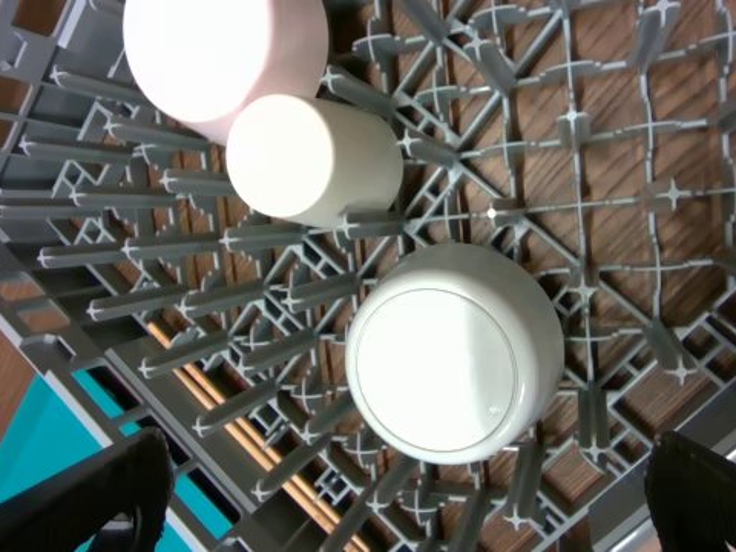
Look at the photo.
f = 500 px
The image puts pixel (6, 390) at a depth of 53 cm.
The estimated distance from the pink bowl at pixel (220, 54) to the whitish bowl at pixel (450, 361) is 20 cm.
Looking through the camera, the pink bowl at pixel (220, 54) is about 26 cm away.
